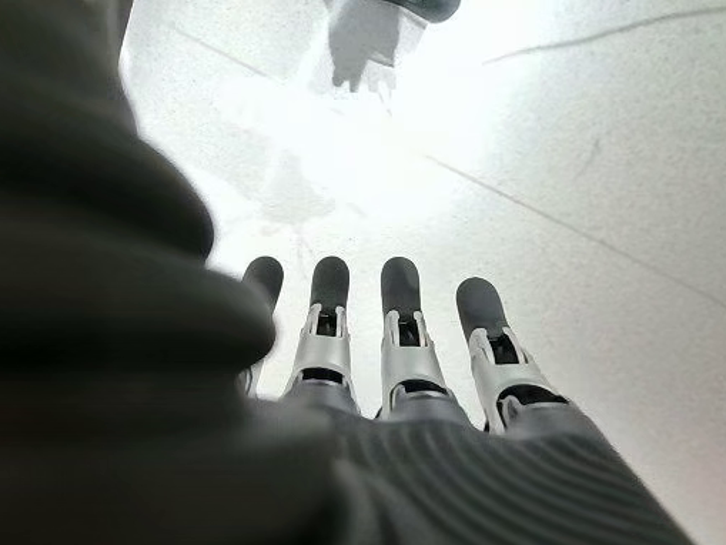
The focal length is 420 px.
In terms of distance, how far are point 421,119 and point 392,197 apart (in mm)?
109

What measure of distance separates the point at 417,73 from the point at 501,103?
4.46 inches

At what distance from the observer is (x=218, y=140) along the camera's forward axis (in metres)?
0.567

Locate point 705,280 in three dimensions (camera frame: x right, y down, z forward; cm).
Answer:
(47.6, 1.0, 63.7)

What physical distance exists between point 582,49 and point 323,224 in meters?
0.385

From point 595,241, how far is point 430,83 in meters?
0.316

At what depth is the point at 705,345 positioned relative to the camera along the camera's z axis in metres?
0.682

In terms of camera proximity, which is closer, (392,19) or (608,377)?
(392,19)

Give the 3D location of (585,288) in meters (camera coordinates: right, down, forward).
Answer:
(0.320, 0.023, 0.649)

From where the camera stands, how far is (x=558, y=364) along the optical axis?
2.309 ft

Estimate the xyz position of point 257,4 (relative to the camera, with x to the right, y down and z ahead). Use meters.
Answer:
(-0.128, -0.326, 0.500)

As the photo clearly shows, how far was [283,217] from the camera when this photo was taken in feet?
2.010

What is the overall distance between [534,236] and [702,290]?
0.251 meters

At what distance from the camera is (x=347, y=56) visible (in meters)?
0.525

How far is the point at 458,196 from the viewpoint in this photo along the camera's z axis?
23.60 inches

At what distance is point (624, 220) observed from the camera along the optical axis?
606 millimetres

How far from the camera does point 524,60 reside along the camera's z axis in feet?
1.738

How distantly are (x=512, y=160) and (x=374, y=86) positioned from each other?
20.7 cm

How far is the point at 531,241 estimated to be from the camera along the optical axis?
62.3 centimetres
